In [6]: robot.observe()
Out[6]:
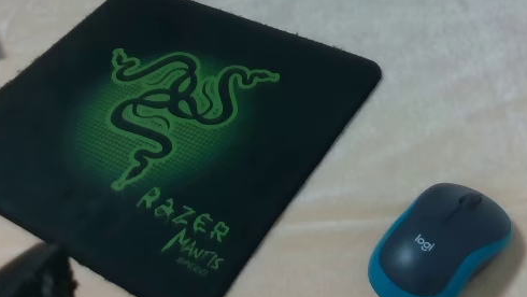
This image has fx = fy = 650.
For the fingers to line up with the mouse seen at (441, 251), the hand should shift 7.7 cm to the right.
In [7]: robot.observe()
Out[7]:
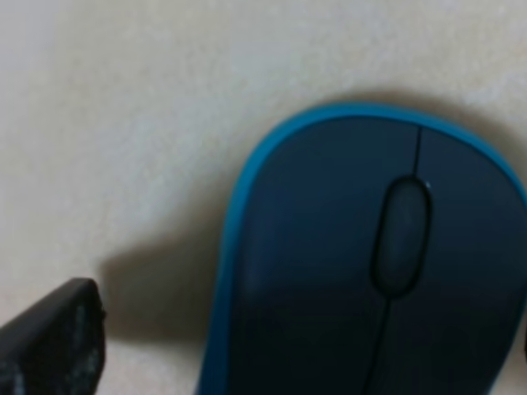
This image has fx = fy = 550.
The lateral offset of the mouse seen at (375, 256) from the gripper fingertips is 1.0 cm to the right.
